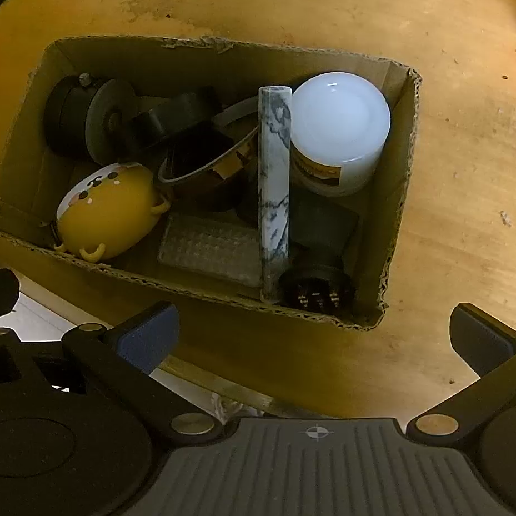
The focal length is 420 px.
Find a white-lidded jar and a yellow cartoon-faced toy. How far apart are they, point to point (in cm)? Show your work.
White-lidded jar: at (341, 128), depth ~ 21.1 cm
Yellow cartoon-faced toy: at (106, 211), depth ~ 21.2 cm
Offset across the image ~ 13.6 cm
Depth offset = 21.2 - 21.1 = 0.1 cm
Distance = sqrt(offset across the image**2 + depth offset**2) = sqrt(13.6**2 + 0.1**2) = 13.6 cm
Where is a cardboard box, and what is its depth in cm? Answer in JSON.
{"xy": [399, 175], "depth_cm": 20.0}
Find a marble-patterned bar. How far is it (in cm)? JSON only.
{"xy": [273, 181], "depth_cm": 21.0}
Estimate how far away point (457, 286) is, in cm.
25.4
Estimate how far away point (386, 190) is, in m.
0.217
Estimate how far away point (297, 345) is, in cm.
24.4
